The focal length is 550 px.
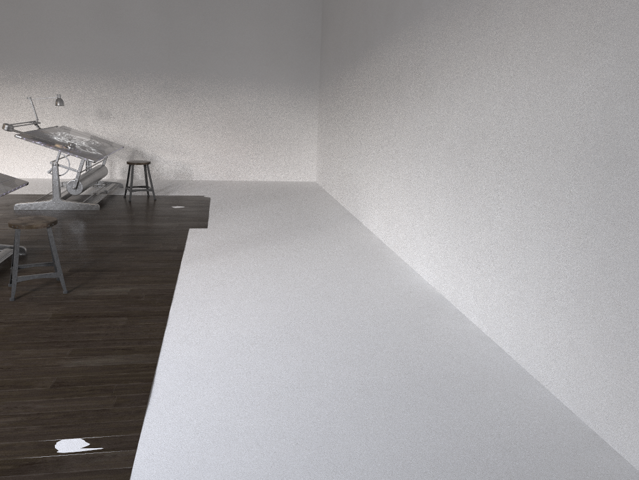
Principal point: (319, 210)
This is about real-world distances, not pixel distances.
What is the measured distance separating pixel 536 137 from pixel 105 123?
25.6ft

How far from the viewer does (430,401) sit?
2730mm

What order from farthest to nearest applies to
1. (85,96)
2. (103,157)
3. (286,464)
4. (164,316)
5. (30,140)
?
(85,96)
(103,157)
(30,140)
(164,316)
(286,464)

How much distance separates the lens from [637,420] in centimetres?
227

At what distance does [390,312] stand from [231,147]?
6.31 meters

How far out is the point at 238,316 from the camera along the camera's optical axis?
3.70 m

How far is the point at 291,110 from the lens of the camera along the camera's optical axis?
378 inches

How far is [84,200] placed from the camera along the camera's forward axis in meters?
7.06

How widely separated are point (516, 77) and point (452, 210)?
1.17 metres

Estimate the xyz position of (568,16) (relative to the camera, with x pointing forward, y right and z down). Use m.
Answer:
(2.73, 1.23, -0.96)

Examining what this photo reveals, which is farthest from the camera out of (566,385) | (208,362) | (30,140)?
(30,140)

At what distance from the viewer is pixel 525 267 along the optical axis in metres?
3.10

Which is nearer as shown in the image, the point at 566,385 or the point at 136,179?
the point at 566,385

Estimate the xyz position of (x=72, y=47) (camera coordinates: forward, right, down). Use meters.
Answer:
(8.81, -3.94, -2.61)

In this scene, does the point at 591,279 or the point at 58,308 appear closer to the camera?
the point at 591,279

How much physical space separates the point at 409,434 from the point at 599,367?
0.91m

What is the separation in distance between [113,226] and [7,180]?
1425mm

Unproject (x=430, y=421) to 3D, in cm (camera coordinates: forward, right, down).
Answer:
(256, 51, 97)

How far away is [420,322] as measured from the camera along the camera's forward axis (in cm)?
372

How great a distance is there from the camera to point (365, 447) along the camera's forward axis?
235 cm

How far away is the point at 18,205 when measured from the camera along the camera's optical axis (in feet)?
21.8

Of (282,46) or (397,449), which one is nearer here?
(397,449)

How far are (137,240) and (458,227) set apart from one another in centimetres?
321
